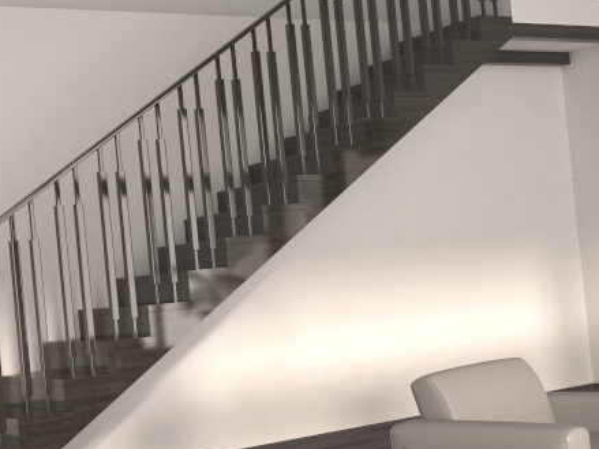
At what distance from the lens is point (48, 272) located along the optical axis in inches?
299

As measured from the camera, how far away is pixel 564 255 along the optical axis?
399 inches

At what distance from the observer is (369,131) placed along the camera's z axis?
25.7ft

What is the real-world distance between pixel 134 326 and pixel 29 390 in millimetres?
711

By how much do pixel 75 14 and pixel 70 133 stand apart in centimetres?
78

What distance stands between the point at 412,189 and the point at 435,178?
25 cm

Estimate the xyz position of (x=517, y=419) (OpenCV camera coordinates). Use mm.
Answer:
(893, 799, 4947)

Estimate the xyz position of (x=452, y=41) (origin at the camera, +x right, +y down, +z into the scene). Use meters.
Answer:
(1.04, -1.25, 8.30)

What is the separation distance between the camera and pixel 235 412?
826cm

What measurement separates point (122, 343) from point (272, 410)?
1.96 metres

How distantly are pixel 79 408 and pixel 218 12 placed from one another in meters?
4.10

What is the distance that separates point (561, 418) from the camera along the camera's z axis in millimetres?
5111

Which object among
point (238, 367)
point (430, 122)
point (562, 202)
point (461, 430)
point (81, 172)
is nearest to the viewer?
point (461, 430)

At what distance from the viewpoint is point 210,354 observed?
8.19 m

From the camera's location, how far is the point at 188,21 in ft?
27.3

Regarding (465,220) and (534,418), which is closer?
(534,418)

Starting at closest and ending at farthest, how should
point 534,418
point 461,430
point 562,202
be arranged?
point 461,430 < point 534,418 < point 562,202

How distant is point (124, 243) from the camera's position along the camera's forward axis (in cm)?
682

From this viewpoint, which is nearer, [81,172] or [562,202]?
[81,172]

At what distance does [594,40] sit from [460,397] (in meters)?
5.05

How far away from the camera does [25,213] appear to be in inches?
297

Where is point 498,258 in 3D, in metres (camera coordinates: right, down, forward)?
(1.60, 0.27, 9.72)

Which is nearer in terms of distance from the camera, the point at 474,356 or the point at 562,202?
the point at 474,356
